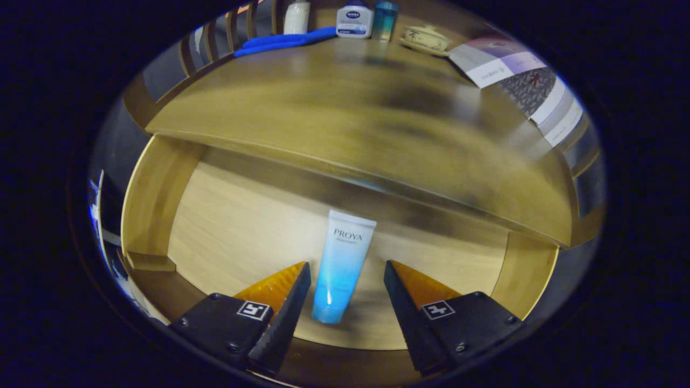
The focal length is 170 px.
Checking: how far is the surface at <365, 205> from the surface at <221, 261>?
(1) 9.5cm (2) 18.3cm
2
What's the depth of the surface at <235, 246> in this frame?
(1) 47.0cm (2) 15.2cm (3) 26.7cm
2
How far are the surface at <374, 259> and the surface at <377, 272> from each other?
1.6cm.
what depth is the surface at <221, 261> at
(1) 14.4cm (2) 9.0cm
1
